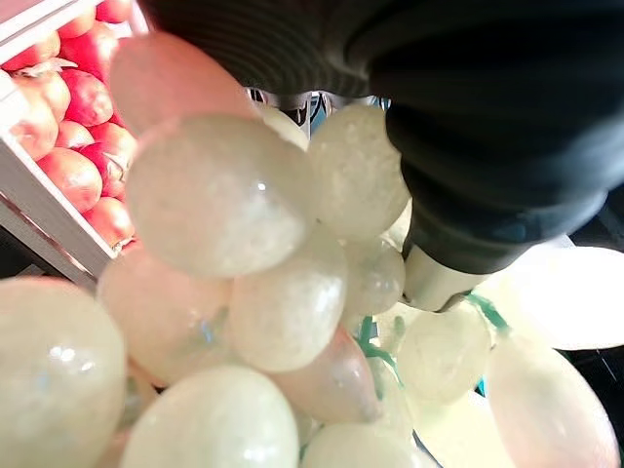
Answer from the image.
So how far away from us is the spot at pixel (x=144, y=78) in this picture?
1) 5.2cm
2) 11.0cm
1) 5.2cm
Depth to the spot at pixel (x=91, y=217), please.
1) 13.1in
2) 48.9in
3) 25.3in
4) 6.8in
1) 13.1in
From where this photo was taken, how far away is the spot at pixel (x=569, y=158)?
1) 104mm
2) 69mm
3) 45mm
3) 45mm
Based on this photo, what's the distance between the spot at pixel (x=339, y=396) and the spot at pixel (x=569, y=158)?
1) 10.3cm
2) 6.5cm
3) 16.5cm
2) 6.5cm
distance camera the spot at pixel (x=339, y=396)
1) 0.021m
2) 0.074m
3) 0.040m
2) 0.074m
